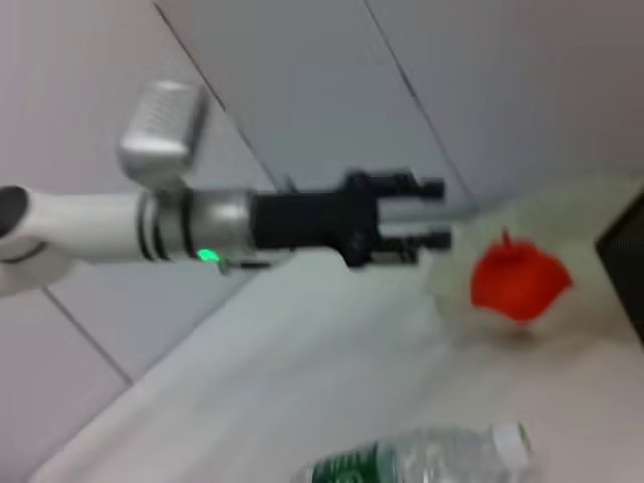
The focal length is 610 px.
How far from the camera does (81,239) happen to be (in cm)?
48.0

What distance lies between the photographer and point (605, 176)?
64.4 centimetres

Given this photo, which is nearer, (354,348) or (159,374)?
(354,348)

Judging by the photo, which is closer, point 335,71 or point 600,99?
point 600,99

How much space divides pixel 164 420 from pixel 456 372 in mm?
424

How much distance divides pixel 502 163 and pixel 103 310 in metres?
0.619

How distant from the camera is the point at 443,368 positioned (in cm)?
56.5

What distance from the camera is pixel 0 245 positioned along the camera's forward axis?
47.9 centimetres

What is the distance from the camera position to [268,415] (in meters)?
0.666

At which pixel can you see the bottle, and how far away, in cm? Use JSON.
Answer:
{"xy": [423, 458], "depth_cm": 43.9}

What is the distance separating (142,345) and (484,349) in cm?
60.0

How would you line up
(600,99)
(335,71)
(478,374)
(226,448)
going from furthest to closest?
(335,71) > (226,448) > (600,99) > (478,374)

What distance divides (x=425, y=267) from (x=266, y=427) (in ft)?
0.891

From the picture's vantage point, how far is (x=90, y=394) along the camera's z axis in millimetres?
920

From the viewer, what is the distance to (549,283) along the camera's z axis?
20.27 inches

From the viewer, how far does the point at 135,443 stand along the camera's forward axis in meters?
0.782

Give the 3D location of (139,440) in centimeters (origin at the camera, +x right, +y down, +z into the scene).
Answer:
(-24.1, 25.2, 78.5)

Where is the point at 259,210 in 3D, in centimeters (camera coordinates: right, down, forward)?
(-5.4, -2.5, 47.0)
